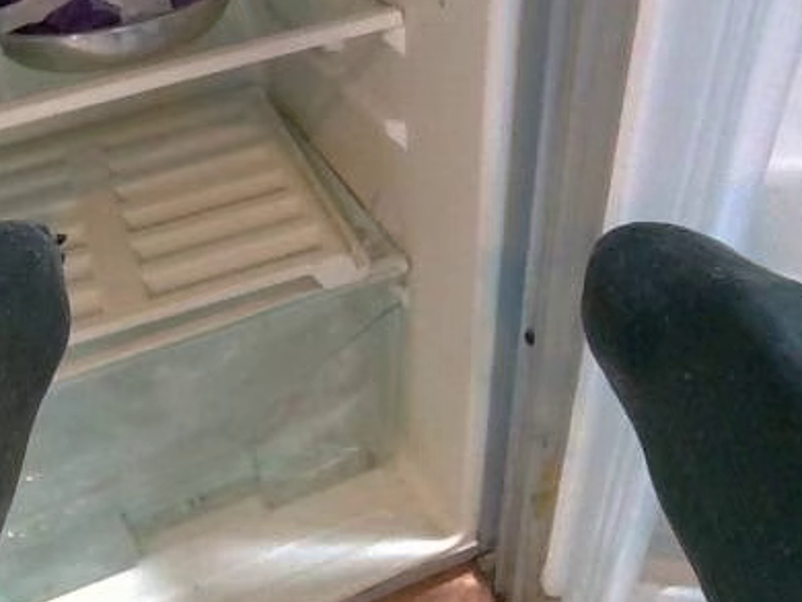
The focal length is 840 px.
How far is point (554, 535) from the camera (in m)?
0.523
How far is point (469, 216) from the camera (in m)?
0.469
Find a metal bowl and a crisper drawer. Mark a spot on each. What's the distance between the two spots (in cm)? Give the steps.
Metal bowl: pixel (124, 44), depth ≈ 43.5 cm
Crisper drawer: pixel (229, 372), depth ≈ 57.8 cm
Difference in the image plane ≈ 20.2 cm
Depth difference = 57.8 − 43.5 = 14.3 cm
Total distance = √(difference in the image plane² + depth difference²) = √(20.2² + 14.3²) = 24.7 cm
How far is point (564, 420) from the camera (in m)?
0.473
